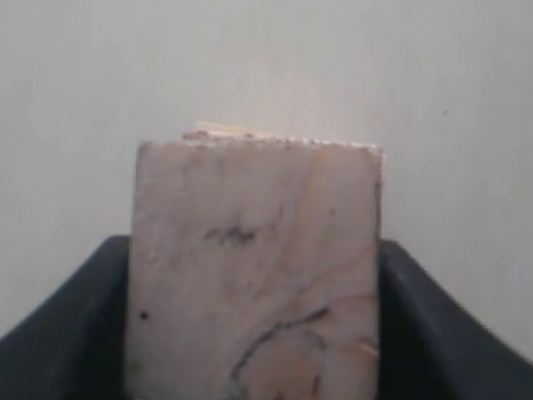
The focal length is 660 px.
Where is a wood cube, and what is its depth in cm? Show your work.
Pixel: (251, 272)
Edge pixels: (130, 264), (375, 273)
Size in pixels = √((375 − 130)² + (273 − 264)²) = 245 px
Physical size ≈ 3.8 cm
Depth = focal length × physical size ÷ size in pixels = 660 × 3.8 ÷ 245 = 10.2 cm
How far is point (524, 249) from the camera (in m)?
0.34
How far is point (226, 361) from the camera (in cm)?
7.7
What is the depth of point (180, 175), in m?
0.10
